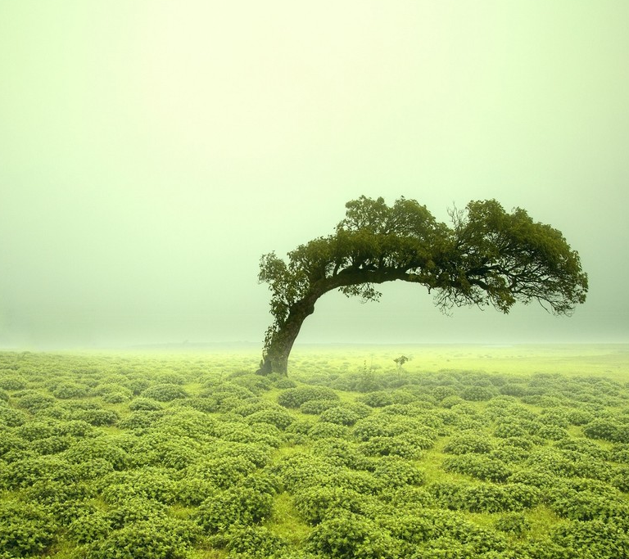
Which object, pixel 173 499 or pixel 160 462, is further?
pixel 160 462

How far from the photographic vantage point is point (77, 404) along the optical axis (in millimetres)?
22790

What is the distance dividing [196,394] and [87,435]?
1018 cm

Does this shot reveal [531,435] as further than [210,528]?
Yes

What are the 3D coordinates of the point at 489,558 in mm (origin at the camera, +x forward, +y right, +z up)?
(9391, 4035, -6449)

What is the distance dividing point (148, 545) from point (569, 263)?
31375 mm

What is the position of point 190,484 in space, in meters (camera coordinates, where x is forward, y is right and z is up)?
(13.12, -3.98, -6.57)

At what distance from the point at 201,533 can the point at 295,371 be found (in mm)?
35761

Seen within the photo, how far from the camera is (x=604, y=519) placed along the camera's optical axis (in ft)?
36.7

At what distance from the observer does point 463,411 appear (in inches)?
962

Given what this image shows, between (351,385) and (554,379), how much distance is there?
2095 centimetres

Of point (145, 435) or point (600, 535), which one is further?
point (145, 435)

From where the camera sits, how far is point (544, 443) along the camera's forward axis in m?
18.7

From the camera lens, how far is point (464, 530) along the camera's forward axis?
10.6m

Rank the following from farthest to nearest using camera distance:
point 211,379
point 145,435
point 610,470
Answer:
point 211,379 → point 145,435 → point 610,470

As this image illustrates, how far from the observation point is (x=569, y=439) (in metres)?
18.6

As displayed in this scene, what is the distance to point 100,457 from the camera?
14.9m

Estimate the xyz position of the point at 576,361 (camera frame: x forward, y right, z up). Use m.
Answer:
(65.61, 42.29, -13.27)

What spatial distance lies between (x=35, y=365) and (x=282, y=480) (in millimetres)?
31859

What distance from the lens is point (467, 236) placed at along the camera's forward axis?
31.6m

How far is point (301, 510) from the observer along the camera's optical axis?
39.8 feet

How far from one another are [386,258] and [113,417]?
21936 millimetres

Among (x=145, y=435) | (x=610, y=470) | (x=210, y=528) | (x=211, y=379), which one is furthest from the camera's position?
(x=211, y=379)
